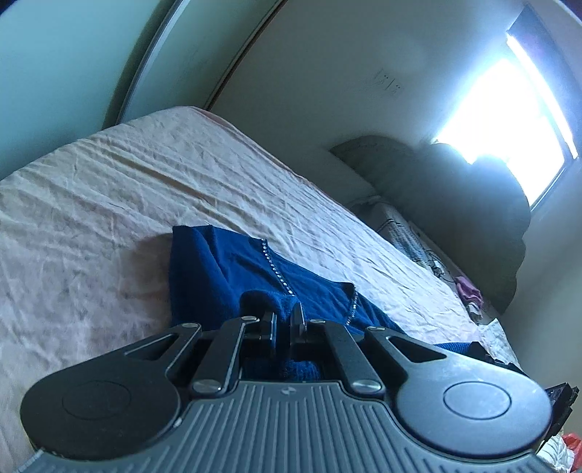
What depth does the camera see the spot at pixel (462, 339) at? 26.3 in
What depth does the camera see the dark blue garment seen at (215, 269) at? 10.0 in
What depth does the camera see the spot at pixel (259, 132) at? 57.4 in
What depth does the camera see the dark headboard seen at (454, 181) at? 55.5 in
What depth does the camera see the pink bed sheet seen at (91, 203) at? 9.4 in
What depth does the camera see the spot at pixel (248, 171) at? 21.5 in
